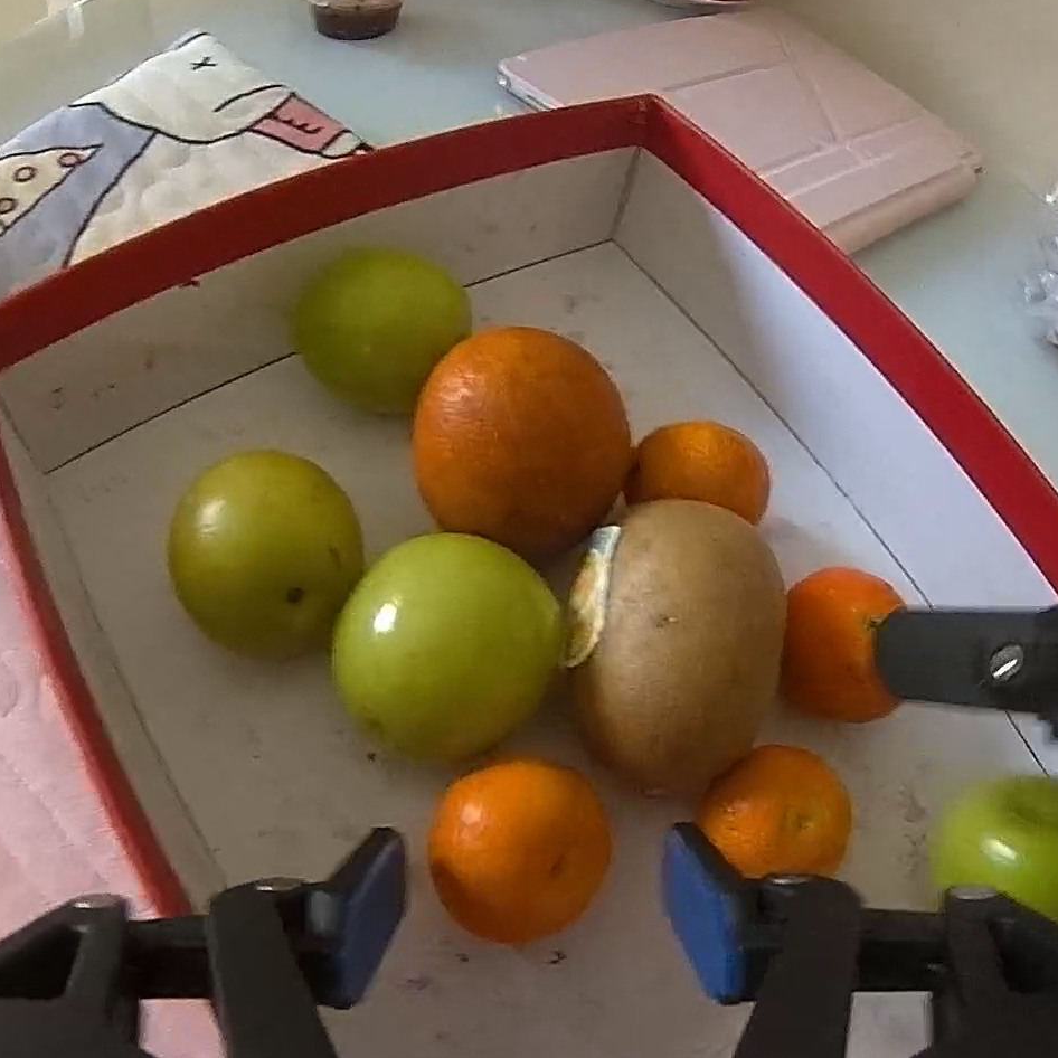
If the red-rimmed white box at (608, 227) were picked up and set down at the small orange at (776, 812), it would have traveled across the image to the right.
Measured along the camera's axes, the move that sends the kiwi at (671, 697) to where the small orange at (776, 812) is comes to 2.6 centimeters to the right, 2.7 centimeters down and 0.6 centimeters forward.
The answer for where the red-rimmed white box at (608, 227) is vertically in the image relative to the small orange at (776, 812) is up.
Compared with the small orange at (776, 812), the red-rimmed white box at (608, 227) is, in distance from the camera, farther.
